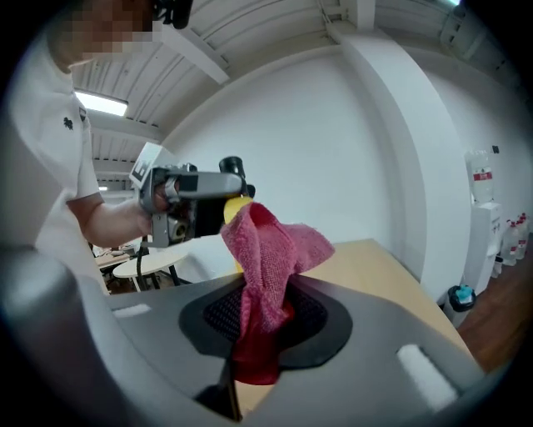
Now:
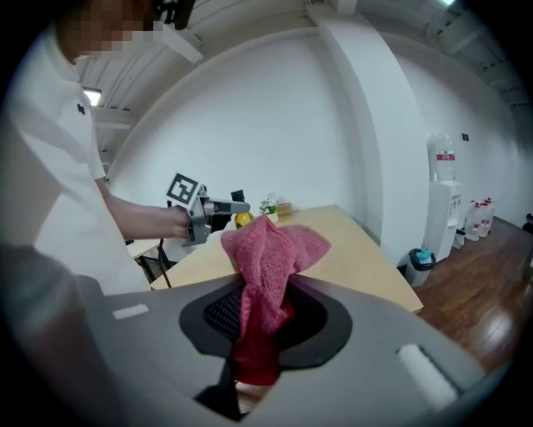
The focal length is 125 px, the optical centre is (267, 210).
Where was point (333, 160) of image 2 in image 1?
[369, 187]
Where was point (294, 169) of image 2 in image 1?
[324, 197]
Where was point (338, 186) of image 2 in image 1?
[375, 217]
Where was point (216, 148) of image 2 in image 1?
hidden
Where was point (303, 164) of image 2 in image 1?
[335, 191]
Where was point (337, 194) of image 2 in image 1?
[374, 226]
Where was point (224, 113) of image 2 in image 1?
[249, 135]
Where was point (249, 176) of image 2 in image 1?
[273, 202]
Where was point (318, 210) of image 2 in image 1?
[353, 246]
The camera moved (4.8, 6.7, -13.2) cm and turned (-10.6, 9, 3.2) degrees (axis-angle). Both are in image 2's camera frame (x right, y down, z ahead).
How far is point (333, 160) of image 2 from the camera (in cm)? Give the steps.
In image 1: (369, 187)
Lens distortion: too large to triangulate
Depth ≈ 95.9 cm
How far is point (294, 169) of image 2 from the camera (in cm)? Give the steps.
In image 1: (324, 197)
Lens distortion: small
Corrected for the turn = (324, 197) rotated by (10.6, -9, -3.2) degrees = (302, 172)
Shift in x = 302 - 294 = 8 px, too small to triangulate
Depth ≈ 106.0 cm
